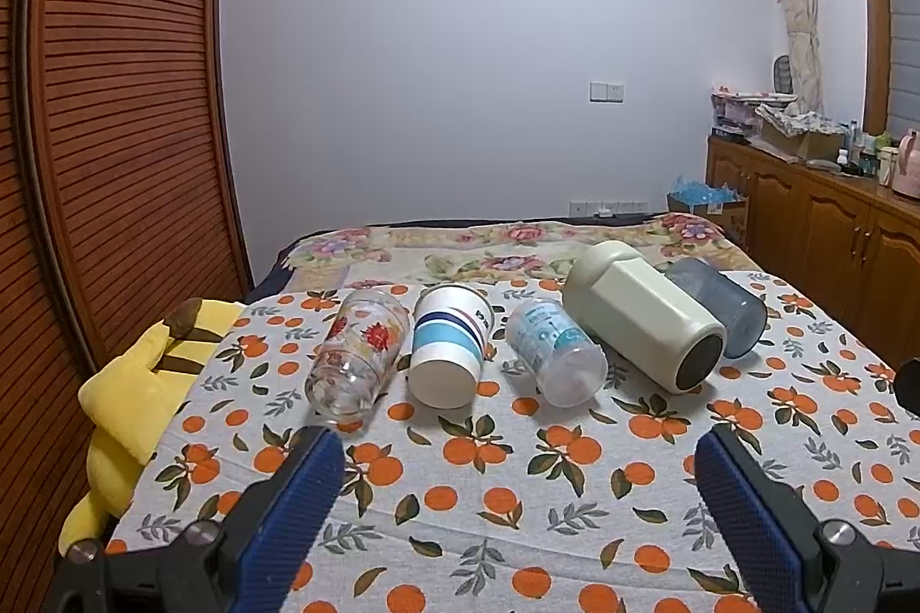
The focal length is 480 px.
the white paper cup located at 453,319 long side - 103 mm
further back: the yellow plush toy or the slatted wooden wardrobe - The slatted wooden wardrobe
gripper opening for the white paper cup located at 453,319 - 55 mm
the orange-print cloth distance from viewpoint - 228 mm
depth at the white paper cup located at 453,319 - 366 mm
